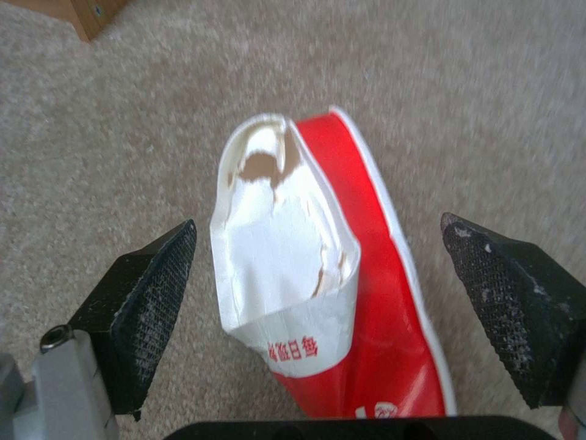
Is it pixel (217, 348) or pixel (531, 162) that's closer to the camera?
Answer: pixel (217, 348)
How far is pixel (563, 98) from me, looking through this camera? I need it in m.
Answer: approximately 0.239 m
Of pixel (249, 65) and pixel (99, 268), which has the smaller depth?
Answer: pixel (99, 268)
